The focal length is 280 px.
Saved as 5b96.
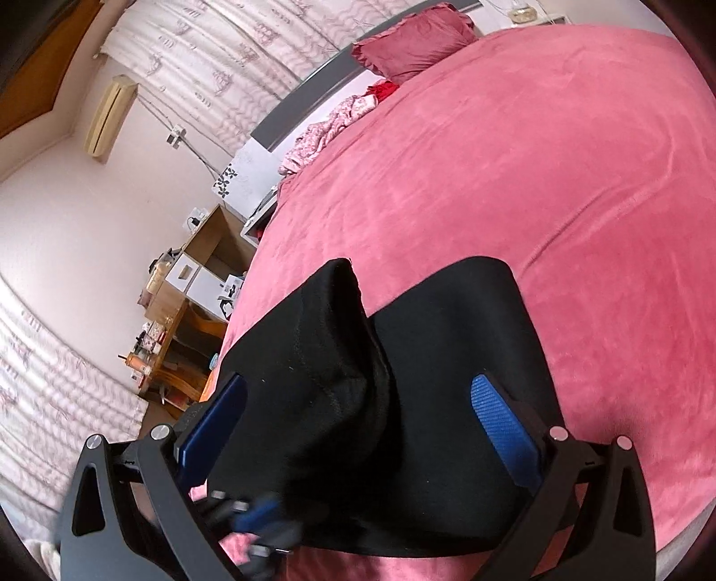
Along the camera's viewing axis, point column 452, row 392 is 14.3 cm out.
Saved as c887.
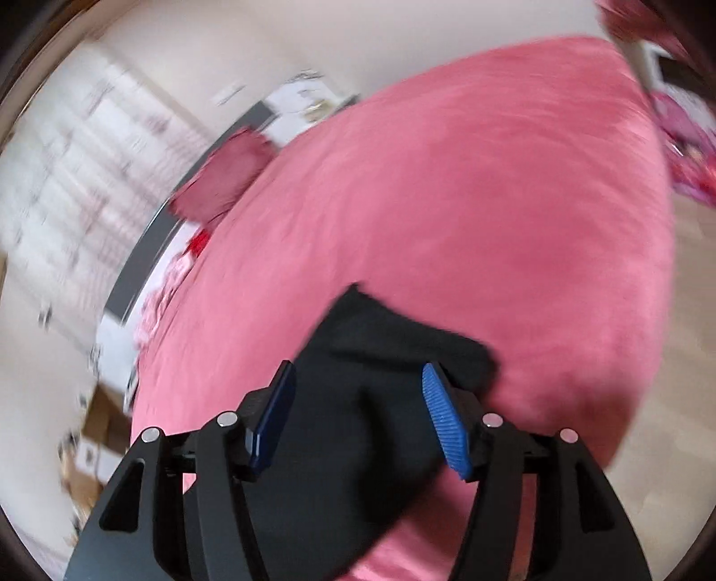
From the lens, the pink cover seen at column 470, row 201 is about 23.4 cm away.
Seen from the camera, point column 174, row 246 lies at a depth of 150.3 cm.
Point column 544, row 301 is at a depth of 14.5 cm.
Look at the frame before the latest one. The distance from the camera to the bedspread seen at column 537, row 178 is 22.0 cm.
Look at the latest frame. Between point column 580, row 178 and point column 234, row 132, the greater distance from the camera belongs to point column 234, row 132.
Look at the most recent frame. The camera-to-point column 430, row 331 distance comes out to 18.4 cm.
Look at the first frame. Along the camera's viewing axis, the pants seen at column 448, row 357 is 15.9 cm out.
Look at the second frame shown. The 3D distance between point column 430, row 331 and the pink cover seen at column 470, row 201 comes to 13.7 cm.
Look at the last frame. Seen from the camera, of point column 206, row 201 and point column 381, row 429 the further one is point column 206, row 201.
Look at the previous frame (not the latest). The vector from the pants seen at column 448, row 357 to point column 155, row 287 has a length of 178.8 cm.
